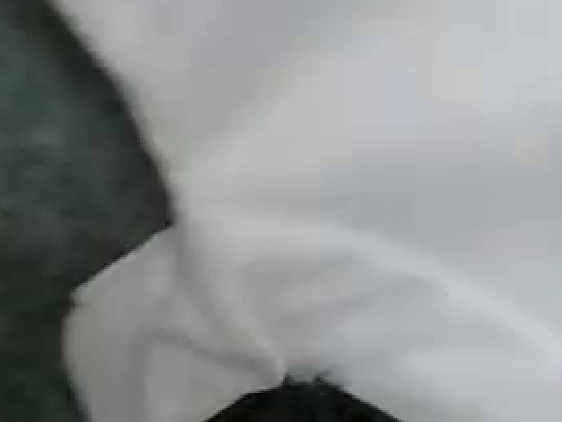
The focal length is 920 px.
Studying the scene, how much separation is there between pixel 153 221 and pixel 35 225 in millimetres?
15

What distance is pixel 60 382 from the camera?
0.413ft

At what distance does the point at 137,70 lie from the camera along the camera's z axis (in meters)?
0.111

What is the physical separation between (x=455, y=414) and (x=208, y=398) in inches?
1.40

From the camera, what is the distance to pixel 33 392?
0.417 feet

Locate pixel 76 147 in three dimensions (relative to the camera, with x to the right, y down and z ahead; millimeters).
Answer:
(-24, -7, 114)

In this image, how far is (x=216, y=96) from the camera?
0.113 m

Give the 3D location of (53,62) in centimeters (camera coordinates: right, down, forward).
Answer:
(-2.6, -1.7, 11.0)

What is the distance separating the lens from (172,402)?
0.417 ft

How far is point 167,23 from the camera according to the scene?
0.109 m

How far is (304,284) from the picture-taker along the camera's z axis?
12.5 cm

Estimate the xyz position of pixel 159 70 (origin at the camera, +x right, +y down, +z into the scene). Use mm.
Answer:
(-14, -16, 111)

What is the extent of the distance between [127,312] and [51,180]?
20 mm

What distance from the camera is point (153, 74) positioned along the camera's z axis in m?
0.111

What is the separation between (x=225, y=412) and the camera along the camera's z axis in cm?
12.1

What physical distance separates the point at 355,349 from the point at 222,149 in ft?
0.113
